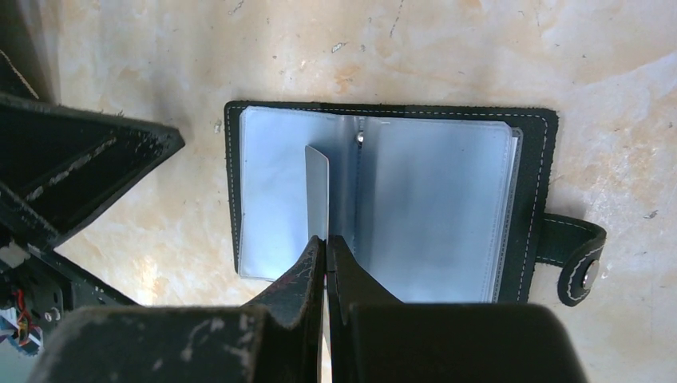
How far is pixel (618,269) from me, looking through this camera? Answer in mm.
133 mm
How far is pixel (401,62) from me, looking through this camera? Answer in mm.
150 mm
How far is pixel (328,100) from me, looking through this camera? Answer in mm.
168 mm
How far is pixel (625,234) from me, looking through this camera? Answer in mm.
130 mm
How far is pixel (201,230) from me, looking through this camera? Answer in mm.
227 mm
